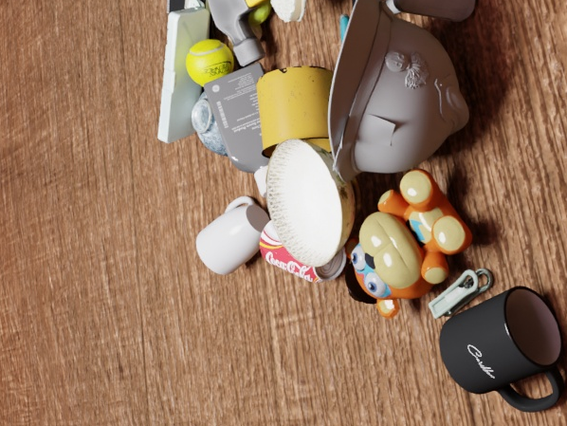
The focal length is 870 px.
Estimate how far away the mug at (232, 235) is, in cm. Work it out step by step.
Edges: (204, 264), (264, 209)
True span ~ 11.1 cm
Apparent span = sqrt((264 - 204)**2 + (264 - 209)**2) = 81 px
Distance = focal length * true span / apparent span = 870 * 11.1 / 81 = 119.2 cm
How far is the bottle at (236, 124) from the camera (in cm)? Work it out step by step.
Edges: (229, 73), (264, 165)
True span ~ 12.9 cm
Apparent span = sqrt((264 - 229)**2 + (165 - 73)**2) = 98 px
Distance = focal length * true span / apparent span = 870 * 12.9 / 98 = 114.5 cm
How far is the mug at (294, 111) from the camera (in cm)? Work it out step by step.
Edges: (267, 72), (267, 157)
True span ~ 10.4 cm
Apparent span = 157 - 72 = 85 px
Distance = focal length * true span / apparent span = 870 * 10.4 / 85 = 106.4 cm
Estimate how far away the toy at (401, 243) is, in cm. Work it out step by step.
Edges: (436, 181), (354, 298)
True span ~ 15.2 cm
Apparent span = sqrt((436 - 354)**2 + (298 - 181)**2) = 143 px
Distance = focal length * true span / apparent span = 870 * 15.2 / 143 = 92.5 cm
